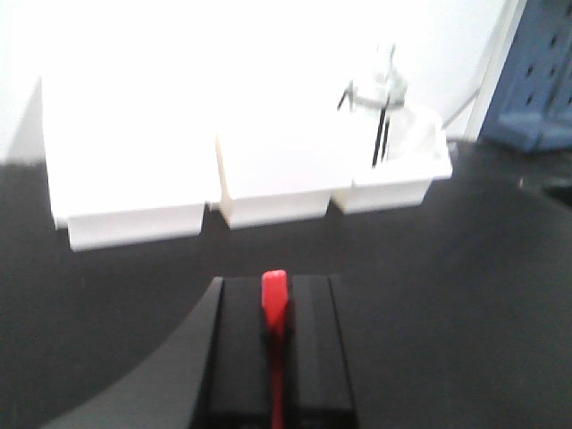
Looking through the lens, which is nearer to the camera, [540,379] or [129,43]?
[540,379]

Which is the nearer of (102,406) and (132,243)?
(102,406)

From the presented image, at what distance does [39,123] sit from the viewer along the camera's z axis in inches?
22.09

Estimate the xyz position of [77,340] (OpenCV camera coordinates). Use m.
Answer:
(-0.151, 0.112, 0.344)

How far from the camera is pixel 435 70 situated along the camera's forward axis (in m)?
0.798

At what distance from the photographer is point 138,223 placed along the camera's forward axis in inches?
17.46

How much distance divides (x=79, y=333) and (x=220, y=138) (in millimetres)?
228

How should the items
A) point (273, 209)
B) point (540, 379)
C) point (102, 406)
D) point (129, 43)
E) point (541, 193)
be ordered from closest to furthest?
point (102, 406), point (540, 379), point (273, 209), point (129, 43), point (541, 193)

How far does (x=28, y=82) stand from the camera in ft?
1.752

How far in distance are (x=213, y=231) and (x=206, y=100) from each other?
0.743ft

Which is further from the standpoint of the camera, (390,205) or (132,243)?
(390,205)

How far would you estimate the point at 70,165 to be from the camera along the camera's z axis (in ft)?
1.338

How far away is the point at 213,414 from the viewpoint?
0.241 ft

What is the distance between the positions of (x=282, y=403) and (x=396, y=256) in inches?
17.36

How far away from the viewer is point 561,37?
85.6 cm

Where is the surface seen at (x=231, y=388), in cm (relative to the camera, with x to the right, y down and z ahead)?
(-0.7, 3.4, 7.8)

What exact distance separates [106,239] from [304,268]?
20.1cm

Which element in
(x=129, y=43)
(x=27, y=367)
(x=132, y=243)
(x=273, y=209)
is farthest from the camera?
(x=129, y=43)

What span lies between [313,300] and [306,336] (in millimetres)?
15

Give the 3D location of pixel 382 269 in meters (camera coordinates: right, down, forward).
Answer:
(0.116, 0.079, 0.475)

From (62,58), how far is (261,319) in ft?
1.774

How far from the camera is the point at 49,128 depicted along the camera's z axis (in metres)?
0.414

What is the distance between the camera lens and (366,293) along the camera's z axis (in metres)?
0.436
